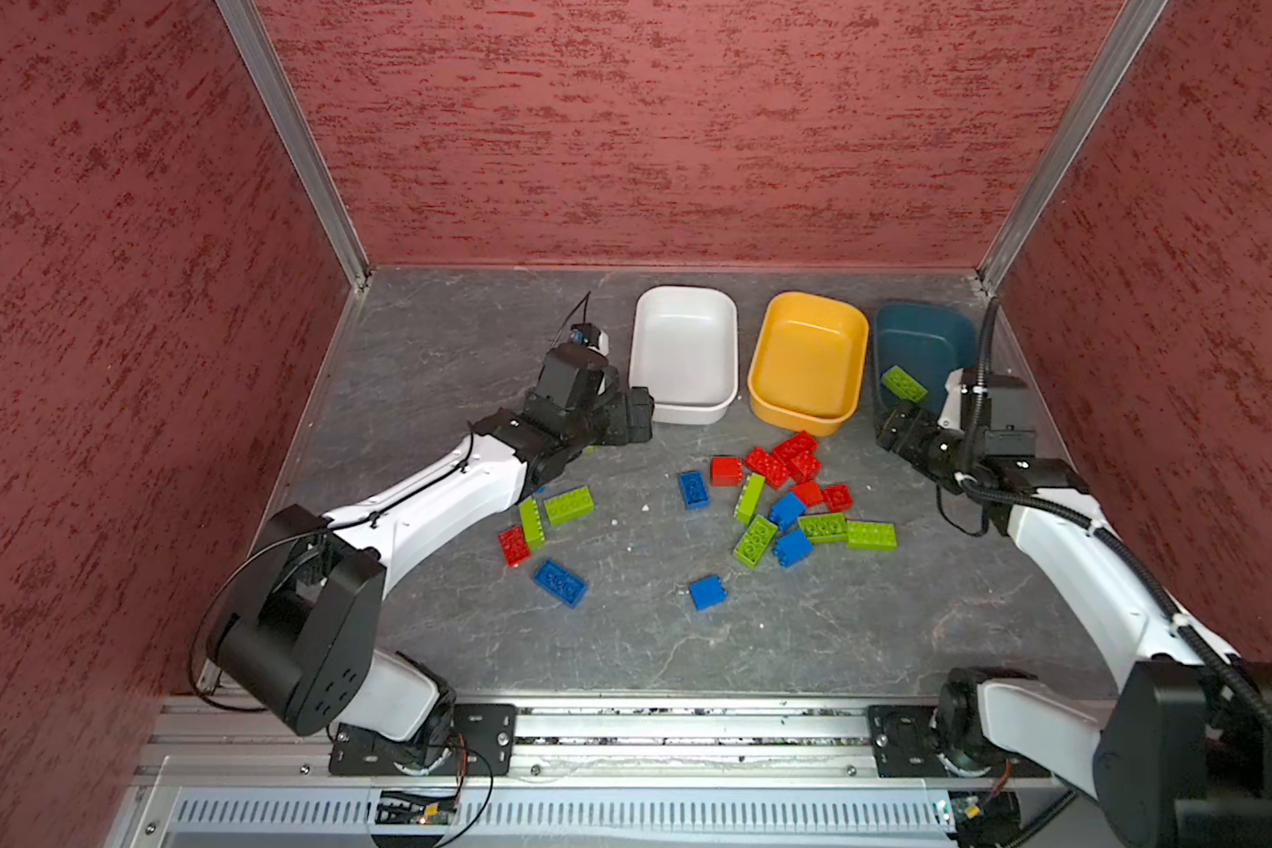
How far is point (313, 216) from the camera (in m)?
1.134
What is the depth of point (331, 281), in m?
1.196
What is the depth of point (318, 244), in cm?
115.1
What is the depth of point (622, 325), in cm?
115.8
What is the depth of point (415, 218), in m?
1.189
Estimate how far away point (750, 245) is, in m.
1.231
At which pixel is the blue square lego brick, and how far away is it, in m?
(707, 592), 0.870 m
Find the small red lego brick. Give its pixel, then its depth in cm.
(512, 543), 89.1 cm
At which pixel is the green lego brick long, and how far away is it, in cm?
(561, 509), 92.3 cm
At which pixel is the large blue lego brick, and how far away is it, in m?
(561, 584), 0.859 m
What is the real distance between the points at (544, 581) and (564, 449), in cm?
29.3
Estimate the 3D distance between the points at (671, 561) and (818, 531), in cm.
20.6
